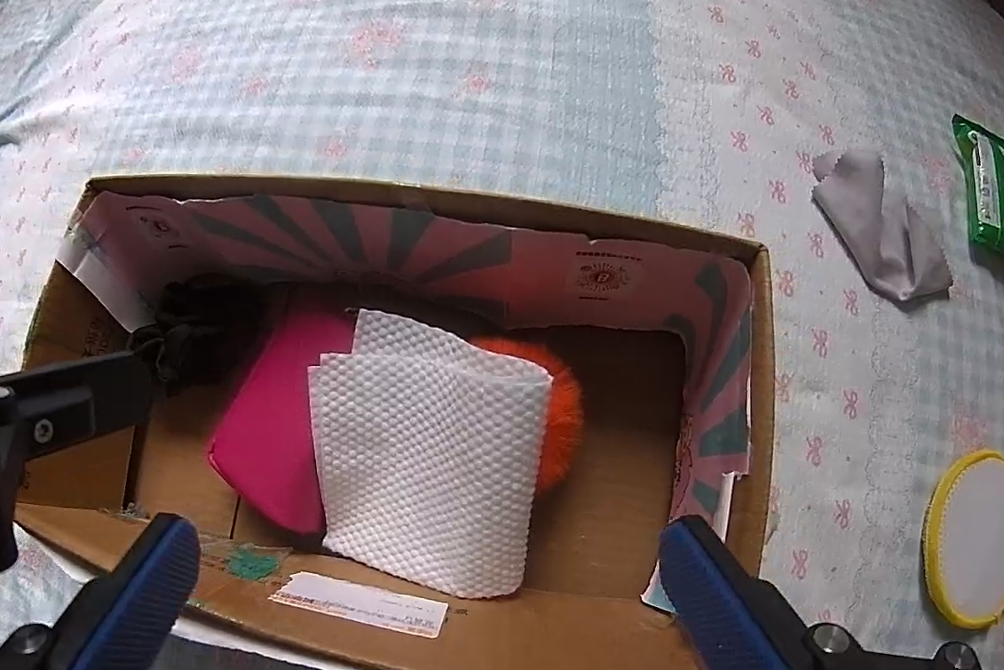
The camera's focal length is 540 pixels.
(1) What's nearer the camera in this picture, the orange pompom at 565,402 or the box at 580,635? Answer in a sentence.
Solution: The nearer to the camera, of the orange pompom at 565,402 and the box at 580,635, is the box.
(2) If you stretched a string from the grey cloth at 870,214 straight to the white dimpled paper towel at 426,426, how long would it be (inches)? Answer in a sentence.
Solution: As the crow flies, the grey cloth at 870,214 to the white dimpled paper towel at 426,426 is 10.6 inches.
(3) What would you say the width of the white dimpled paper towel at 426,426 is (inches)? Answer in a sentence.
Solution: The real width of the white dimpled paper towel at 426,426 is roughly 3.4 inches.
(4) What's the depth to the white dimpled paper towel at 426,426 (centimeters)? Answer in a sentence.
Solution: In camera coordinates, the white dimpled paper towel at 426,426 has a depth of 20.0 centimeters.
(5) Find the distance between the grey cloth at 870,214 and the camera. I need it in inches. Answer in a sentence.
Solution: The grey cloth at 870,214 has a depth from the camera of 8.5 inches.
